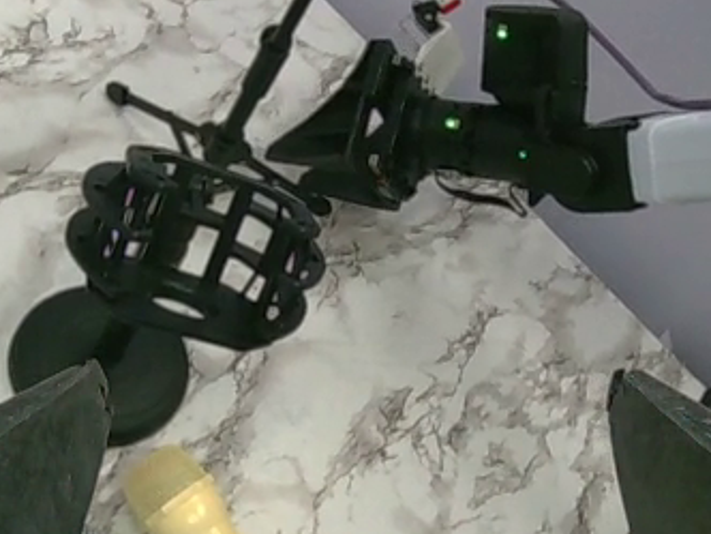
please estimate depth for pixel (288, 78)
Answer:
80.4 cm
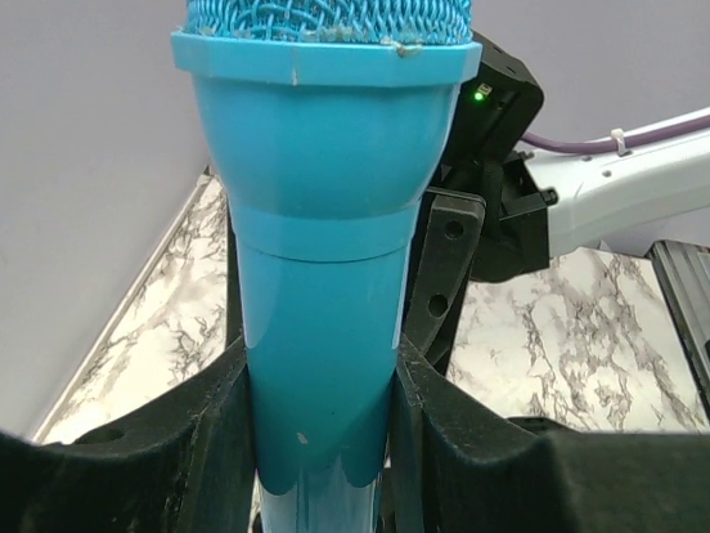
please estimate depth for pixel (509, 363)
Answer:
61.4 cm
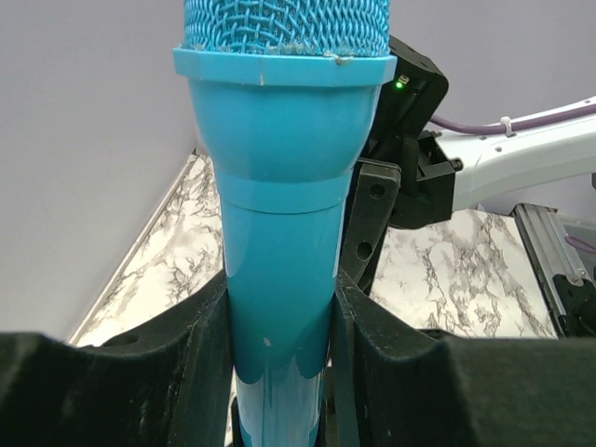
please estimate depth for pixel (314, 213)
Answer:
8.9 cm
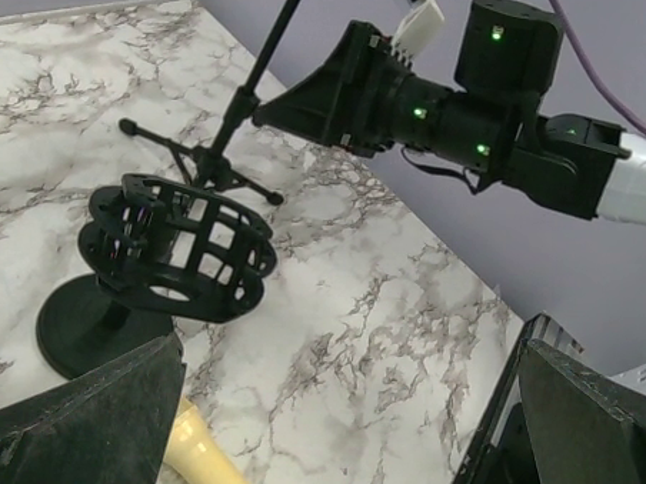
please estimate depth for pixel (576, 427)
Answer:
10.1 cm
